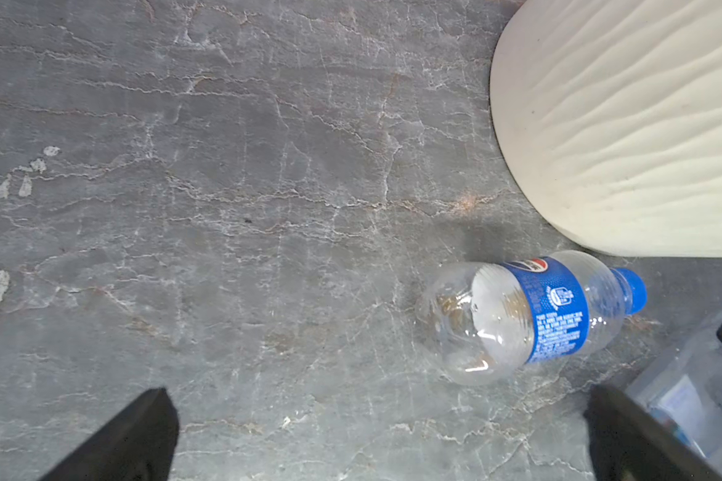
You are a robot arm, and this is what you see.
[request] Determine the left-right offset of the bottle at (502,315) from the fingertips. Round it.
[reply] 7 centimeters to the right
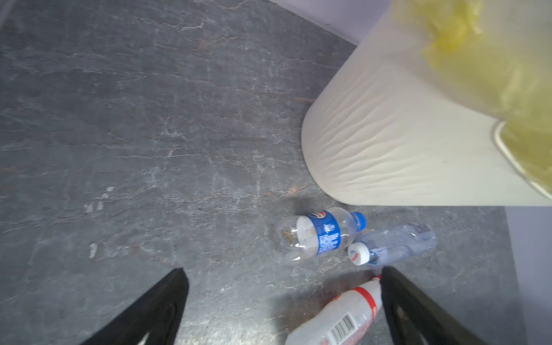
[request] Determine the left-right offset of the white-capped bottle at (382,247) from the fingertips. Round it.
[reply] 17 centimeters to the right
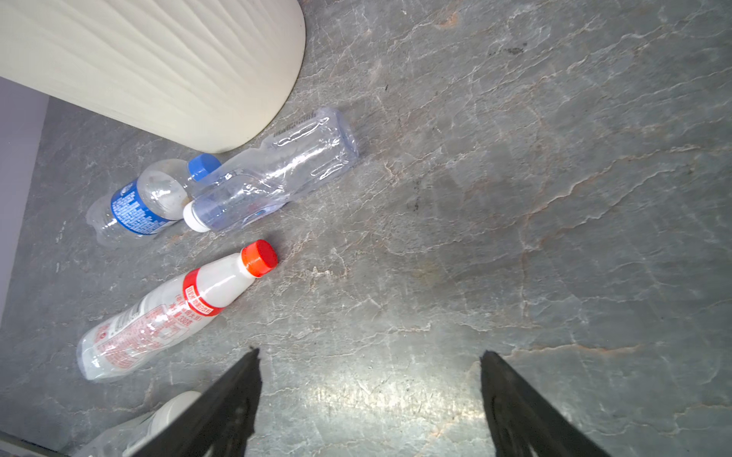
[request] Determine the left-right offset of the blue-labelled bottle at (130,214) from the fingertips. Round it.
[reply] 25 centimeters to the left
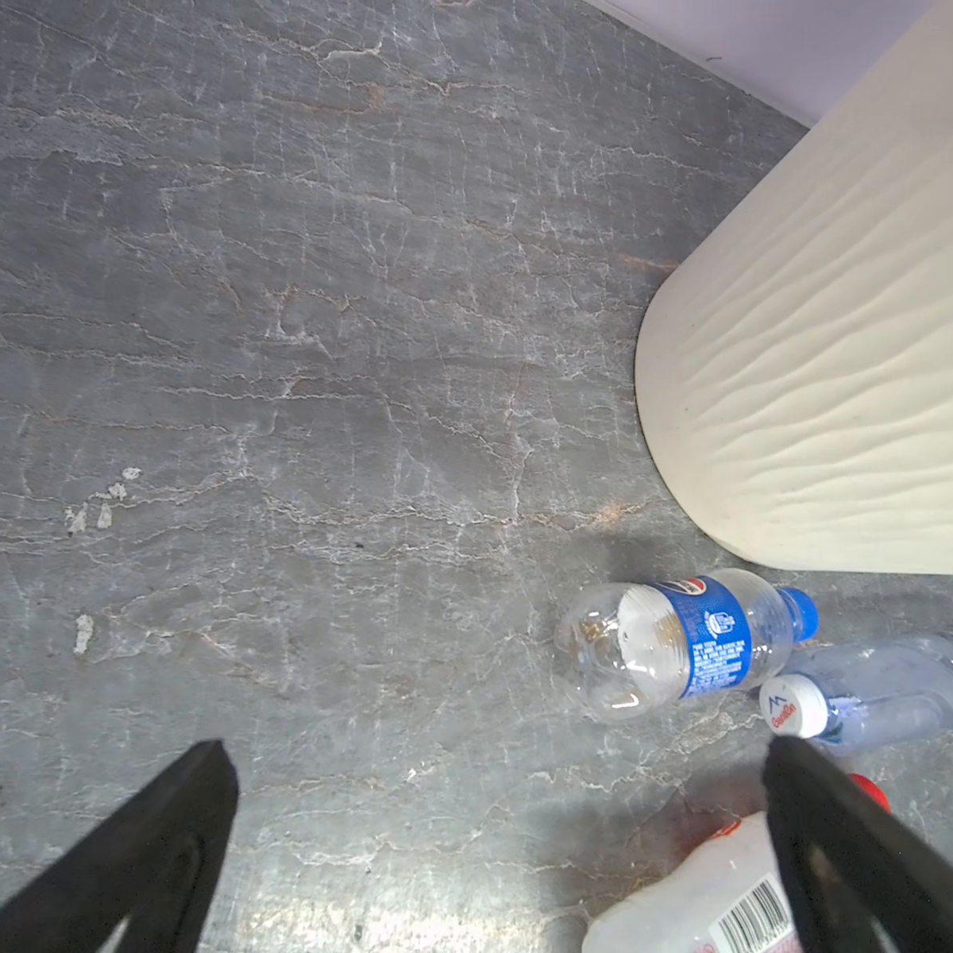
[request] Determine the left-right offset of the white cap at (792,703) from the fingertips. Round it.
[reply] 17 centimeters to the right
